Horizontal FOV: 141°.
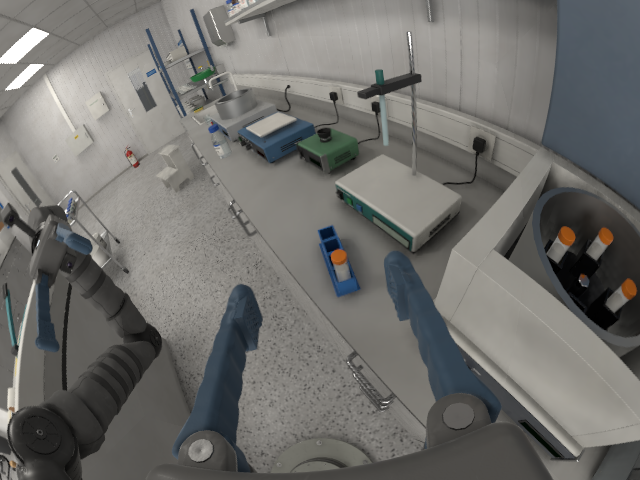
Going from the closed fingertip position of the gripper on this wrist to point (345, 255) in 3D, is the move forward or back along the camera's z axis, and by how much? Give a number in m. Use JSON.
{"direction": "forward", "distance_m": 0.322}

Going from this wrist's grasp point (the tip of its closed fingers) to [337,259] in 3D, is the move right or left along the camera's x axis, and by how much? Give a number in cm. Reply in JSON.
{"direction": "right", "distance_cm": 3.3}

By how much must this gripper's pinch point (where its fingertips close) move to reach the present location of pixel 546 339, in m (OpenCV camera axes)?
(0.254, 0.078, 0.025)

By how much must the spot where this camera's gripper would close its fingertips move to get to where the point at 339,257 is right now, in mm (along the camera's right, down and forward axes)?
(37, -1, 322)

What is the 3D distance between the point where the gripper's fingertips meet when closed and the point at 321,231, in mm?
474

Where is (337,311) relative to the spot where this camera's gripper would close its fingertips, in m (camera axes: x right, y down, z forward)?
(0.037, 0.120, 0.373)

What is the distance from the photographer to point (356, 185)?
2.270 ft

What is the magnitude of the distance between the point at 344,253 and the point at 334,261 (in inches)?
1.00

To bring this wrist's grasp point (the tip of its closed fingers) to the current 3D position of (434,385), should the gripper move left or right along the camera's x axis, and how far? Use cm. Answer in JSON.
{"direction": "right", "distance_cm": 4.2}

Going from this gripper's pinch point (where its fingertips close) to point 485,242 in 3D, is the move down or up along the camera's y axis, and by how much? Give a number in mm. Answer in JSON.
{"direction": "up", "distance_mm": 31}

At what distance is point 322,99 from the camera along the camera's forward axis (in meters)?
1.174

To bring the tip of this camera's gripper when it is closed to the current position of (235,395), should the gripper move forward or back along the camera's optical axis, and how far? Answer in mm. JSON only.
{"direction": "back", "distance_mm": 74}

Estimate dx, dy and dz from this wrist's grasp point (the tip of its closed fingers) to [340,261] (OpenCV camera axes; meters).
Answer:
(0.038, 0.006, 0.316)

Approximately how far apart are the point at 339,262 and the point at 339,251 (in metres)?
0.025

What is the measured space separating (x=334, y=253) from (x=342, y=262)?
0.081ft

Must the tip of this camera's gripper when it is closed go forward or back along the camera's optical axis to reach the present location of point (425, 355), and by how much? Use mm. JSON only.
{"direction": "back", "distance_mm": 77}

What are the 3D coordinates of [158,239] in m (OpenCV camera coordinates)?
(-1.717, -0.005, 2.395)

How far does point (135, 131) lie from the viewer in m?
4.061

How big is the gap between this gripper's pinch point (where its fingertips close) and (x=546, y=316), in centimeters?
25.3

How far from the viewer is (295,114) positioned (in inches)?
53.11
